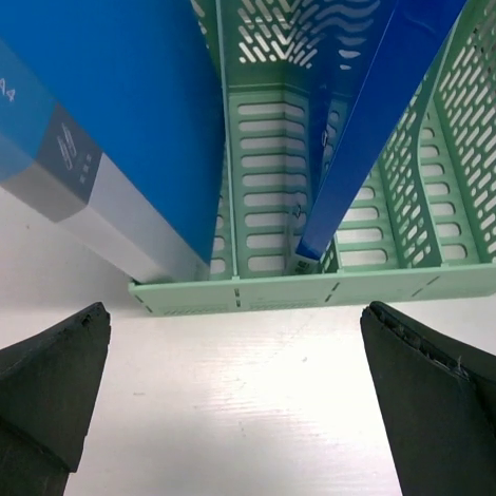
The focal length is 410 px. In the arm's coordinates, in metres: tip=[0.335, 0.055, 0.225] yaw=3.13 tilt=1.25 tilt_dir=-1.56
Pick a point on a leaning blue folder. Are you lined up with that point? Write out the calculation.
Leaning blue folder: at (372, 128)
Going straight down, the gripper lands at: (244, 379)
Gap right in the picture ≈ 0.058 m
Gap up in the picture ≈ 0.073 m
Picture right, in the arm's axes = (cos(yaw), sin(yaw)) = (cos(3.13), sin(3.13)) = (-1.000, 0.012)
Picture up, in the arm's axes = (-sin(yaw), cos(yaw)) = (-0.012, -1.000)
Move = gap right * picture right + gap up * picture up = 0.058 * (-1.000, 0.012) + 0.073 * (-0.012, -1.000) = (-0.059, -0.072) m
Goal = tip + move = (0.335, 0.055) + (-0.059, -0.072) = (0.276, -0.017) m
Distance to move = sqrt((-0.059)^2 + (-0.072)^2) = 0.093 m
Lined up (within 0.02 m)? 0.093 >= 0.02, so no
